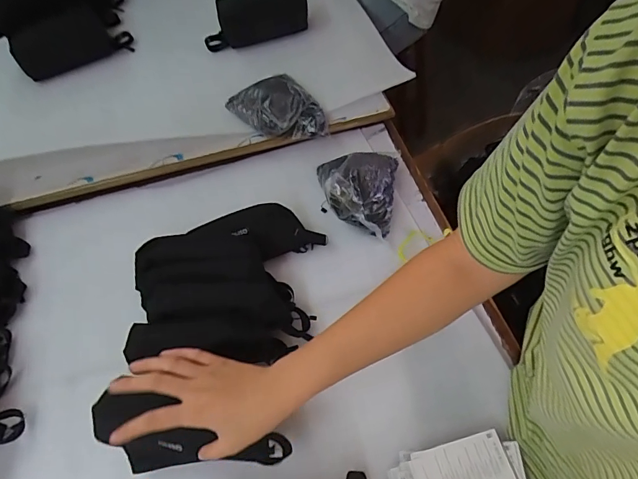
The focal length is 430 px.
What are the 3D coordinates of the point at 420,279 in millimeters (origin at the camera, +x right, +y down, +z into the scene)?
(98, 39, 410)

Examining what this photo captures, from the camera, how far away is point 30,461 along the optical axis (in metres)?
0.54

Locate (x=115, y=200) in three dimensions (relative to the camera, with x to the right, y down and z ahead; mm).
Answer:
(-361, -70, 755)

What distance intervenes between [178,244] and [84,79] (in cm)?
56.2

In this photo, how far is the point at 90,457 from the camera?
0.56m

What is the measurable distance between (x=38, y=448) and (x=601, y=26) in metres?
0.71

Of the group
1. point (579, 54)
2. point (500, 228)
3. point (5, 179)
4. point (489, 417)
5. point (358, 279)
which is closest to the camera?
point (579, 54)

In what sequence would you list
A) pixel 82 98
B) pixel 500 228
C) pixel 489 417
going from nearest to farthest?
1. pixel 500 228
2. pixel 489 417
3. pixel 82 98

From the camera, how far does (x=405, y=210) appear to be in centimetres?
70.3

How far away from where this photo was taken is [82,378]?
597mm

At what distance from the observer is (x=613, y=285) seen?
23.8 centimetres

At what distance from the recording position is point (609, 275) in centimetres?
24.0

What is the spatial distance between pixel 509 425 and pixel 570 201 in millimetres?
382

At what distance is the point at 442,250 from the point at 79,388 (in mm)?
521

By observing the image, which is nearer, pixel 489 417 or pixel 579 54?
pixel 579 54

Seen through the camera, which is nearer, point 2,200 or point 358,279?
point 358,279

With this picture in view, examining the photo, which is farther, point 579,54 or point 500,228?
point 500,228

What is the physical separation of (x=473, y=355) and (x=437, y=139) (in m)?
1.58

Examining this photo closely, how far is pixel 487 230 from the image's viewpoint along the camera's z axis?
330mm

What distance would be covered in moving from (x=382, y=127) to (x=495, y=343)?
0.45m

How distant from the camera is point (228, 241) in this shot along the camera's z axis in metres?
0.62

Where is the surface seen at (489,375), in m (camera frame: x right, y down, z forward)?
(0.221, 0.175, 0.550)

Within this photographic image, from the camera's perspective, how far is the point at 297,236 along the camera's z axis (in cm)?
66.7
